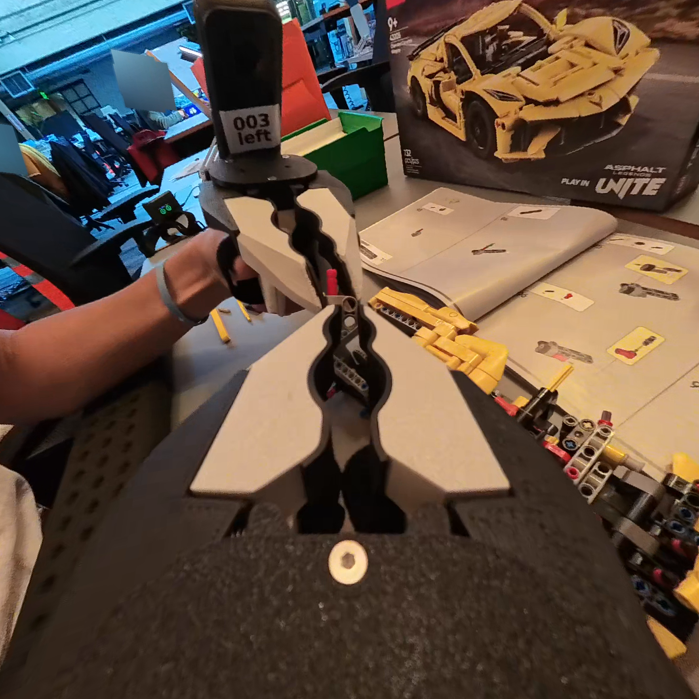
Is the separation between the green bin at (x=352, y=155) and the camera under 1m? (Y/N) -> Y
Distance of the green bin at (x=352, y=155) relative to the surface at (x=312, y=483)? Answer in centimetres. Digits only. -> 56.2
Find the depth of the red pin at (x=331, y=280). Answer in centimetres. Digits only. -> 14.8
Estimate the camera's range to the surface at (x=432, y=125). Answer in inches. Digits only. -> 18.1
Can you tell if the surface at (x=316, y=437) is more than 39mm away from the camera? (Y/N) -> Y
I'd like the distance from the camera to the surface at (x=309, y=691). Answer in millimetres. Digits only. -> 39
